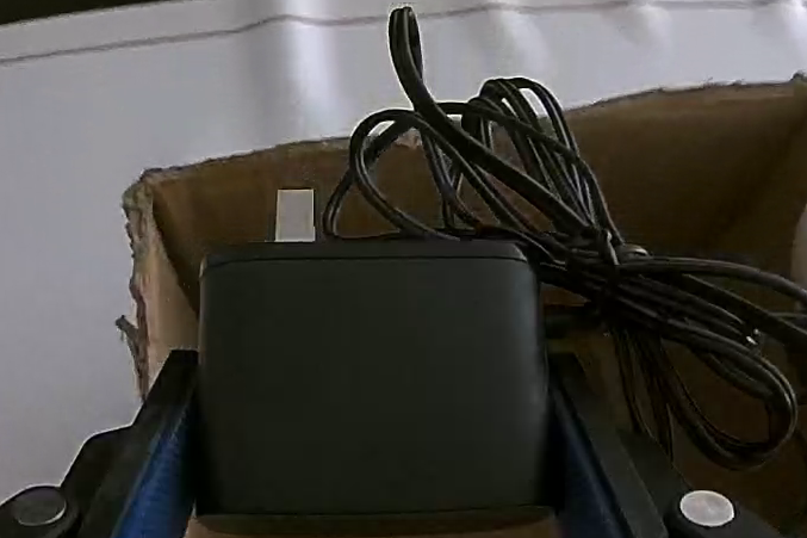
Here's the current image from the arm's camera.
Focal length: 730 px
1. The black power adapter less wide than 10 cm? Answer yes or no.
yes
2. Distance of the black power adapter from the lens in cm?
10.1 cm
